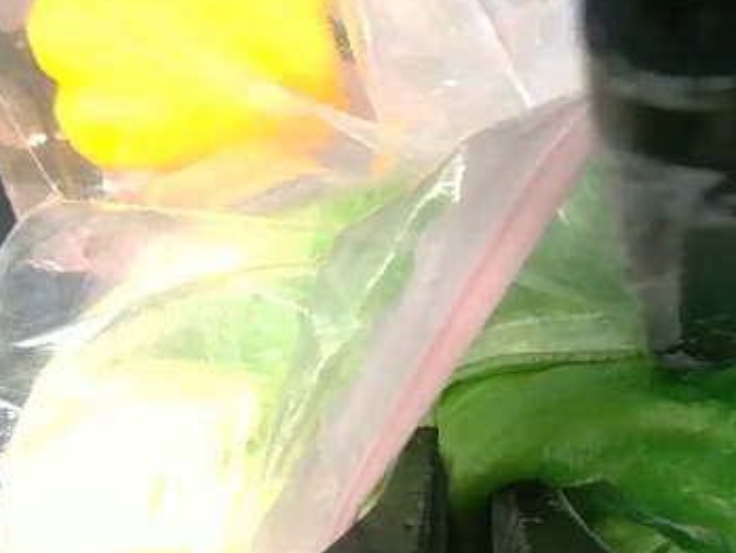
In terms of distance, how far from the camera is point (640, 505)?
0.374 feet

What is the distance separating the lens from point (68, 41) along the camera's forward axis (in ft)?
0.989

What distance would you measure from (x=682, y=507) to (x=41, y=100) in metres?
0.266

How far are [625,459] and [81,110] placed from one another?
232mm

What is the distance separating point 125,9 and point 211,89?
1.52 inches

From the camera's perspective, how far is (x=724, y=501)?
0.107 metres

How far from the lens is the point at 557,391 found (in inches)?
4.85

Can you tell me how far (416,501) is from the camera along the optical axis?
105 mm

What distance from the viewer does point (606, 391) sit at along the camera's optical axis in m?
0.119

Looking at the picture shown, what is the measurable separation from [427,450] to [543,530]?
0.113 feet

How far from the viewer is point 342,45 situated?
0.992 ft

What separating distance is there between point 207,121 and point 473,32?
0.325 feet

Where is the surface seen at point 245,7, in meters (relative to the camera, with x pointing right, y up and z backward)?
(-0.037, 0.084, -0.297)

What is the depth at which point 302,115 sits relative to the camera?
0.291m

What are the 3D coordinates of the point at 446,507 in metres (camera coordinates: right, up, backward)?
(0.009, -0.027, -0.103)

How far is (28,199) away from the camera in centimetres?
32.1

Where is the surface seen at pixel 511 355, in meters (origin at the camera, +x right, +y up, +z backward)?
(0.021, -0.011, -0.130)
